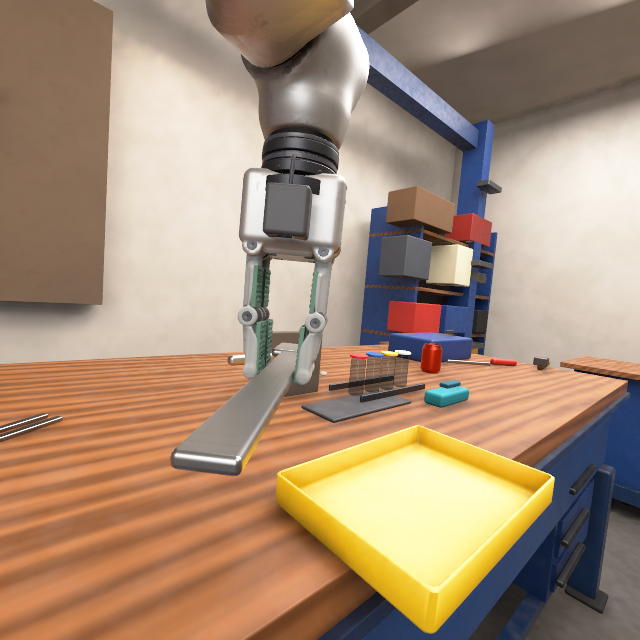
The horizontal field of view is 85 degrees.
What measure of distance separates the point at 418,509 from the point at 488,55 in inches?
149.50

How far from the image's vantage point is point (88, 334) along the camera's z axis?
1.977 meters

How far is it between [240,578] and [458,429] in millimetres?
514

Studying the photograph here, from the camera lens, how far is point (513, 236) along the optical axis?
3.855 m

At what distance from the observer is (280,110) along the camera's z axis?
0.838ft

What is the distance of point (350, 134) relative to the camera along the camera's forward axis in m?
3.157

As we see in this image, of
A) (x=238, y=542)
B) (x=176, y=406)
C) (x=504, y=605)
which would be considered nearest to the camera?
(x=238, y=542)

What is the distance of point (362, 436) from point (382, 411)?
15.8cm

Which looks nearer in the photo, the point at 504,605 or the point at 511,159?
the point at 504,605

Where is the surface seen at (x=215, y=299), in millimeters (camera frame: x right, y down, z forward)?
(-744, -146, 2461)

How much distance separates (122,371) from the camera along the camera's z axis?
0.906m

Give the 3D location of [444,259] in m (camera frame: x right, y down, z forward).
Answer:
(1.165, -0.566, 3.234)

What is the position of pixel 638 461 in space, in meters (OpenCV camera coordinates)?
(1.725, 0.766, 1.871)

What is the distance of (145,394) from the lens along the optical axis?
73.4cm

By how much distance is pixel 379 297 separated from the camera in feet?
10.396

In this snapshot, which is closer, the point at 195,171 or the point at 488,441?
the point at 488,441

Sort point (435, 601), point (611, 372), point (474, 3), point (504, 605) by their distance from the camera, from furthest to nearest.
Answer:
1. point (474, 3)
2. point (611, 372)
3. point (504, 605)
4. point (435, 601)

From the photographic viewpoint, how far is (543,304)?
11.902 feet

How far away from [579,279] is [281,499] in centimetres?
402.8

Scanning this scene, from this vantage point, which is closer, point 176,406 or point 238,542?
point 238,542

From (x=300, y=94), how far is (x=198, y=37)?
2.664m

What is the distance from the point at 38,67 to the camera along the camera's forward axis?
1.596 metres

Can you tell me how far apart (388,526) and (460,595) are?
0.319ft
